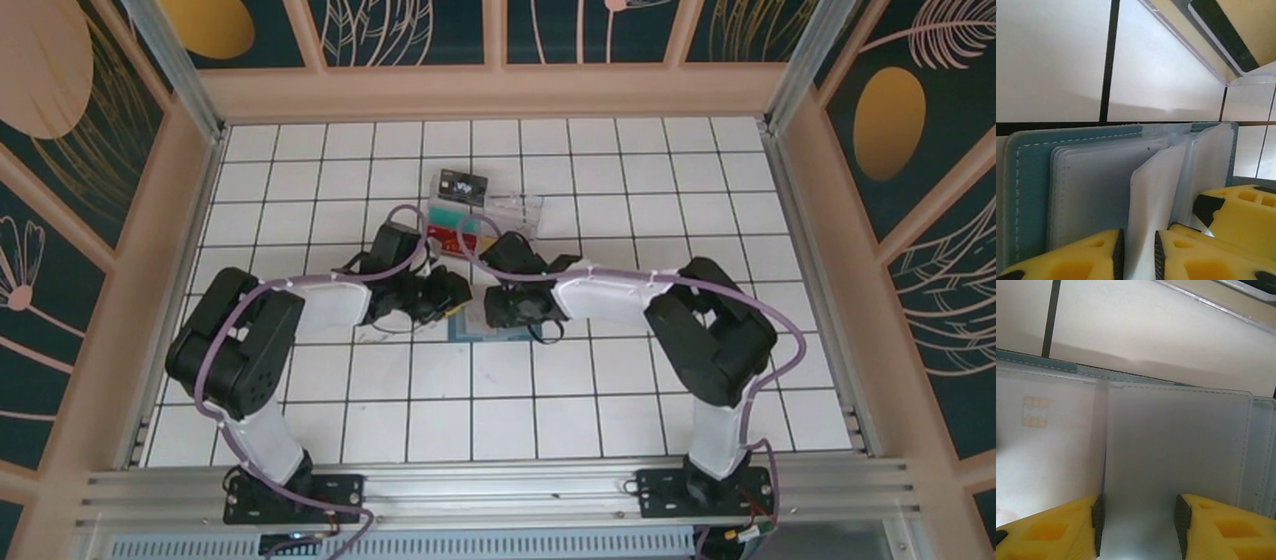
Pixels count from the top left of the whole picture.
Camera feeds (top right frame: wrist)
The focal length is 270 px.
Along its own axes, the gripper should go toward the gold card at pixel (x=1273, y=14) by 5.7 centimeters right and 7.2 centimeters up.
Looking down the gripper's axis, the fingertips are behind the gold card at pixel (x=1273, y=14) by 5.9 centimeters.
